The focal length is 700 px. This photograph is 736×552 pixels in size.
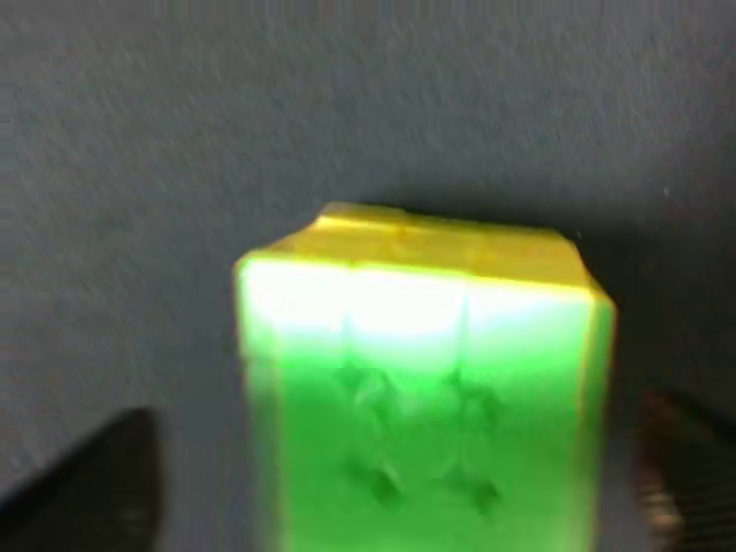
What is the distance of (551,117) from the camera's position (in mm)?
159

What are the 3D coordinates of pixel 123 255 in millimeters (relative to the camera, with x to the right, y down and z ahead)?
(-61, -4, 176)

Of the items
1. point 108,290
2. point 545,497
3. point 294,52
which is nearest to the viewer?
point 545,497

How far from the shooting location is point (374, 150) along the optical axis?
164 mm

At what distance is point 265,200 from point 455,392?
75 millimetres

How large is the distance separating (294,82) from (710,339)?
117 millimetres

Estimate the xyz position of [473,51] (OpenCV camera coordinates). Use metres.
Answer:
(0.023, -0.049, 0.156)

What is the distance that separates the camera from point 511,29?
15.4 centimetres

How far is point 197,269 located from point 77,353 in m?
0.041

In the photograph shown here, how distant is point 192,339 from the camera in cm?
18.1

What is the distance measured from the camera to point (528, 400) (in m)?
0.116

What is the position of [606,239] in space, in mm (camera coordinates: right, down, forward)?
(57, -7, 166)

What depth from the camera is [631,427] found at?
0.591 ft

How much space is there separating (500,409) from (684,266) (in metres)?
0.077

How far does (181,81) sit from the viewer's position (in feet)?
0.532

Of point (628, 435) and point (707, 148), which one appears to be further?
point (628, 435)

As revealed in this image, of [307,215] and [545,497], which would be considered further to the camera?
[307,215]

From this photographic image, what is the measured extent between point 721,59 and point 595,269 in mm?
53

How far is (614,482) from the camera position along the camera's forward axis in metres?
0.185

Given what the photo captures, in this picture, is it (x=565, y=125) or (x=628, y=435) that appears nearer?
(x=565, y=125)

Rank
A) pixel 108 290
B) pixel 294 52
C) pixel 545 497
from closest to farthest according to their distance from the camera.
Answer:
pixel 545 497 → pixel 294 52 → pixel 108 290

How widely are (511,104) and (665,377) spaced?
3.08 inches

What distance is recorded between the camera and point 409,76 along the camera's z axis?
158 mm
